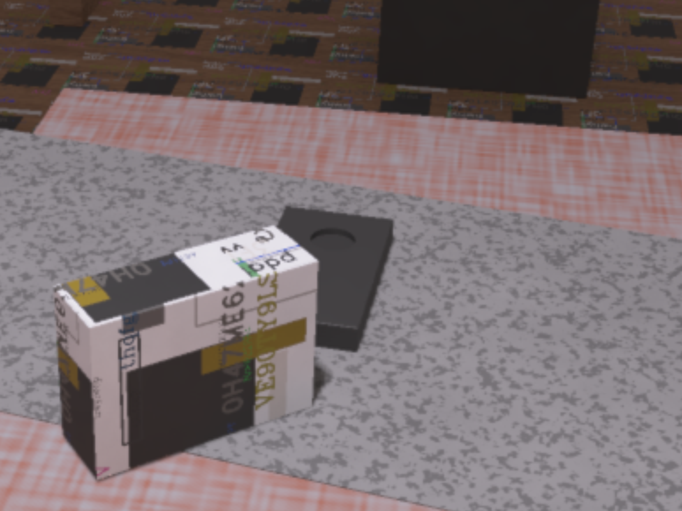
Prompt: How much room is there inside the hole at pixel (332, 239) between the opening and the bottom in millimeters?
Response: 4

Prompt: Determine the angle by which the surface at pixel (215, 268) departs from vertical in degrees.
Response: 90

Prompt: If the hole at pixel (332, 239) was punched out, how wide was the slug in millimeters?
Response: 26

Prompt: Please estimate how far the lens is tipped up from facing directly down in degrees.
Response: 60

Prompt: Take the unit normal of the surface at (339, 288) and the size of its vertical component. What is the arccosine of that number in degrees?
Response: 0

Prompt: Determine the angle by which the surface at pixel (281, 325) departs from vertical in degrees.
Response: 0

